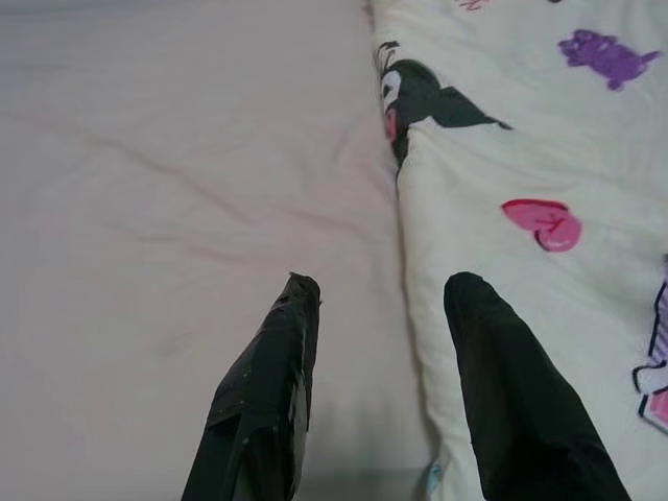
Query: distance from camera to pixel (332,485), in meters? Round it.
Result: 0.34
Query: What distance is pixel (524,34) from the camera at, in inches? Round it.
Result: 22
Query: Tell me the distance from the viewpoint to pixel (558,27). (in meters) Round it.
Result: 0.55
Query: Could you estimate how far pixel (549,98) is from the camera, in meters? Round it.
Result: 0.48
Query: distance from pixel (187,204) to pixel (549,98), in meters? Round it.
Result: 0.44
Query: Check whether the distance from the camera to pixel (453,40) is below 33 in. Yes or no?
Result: yes
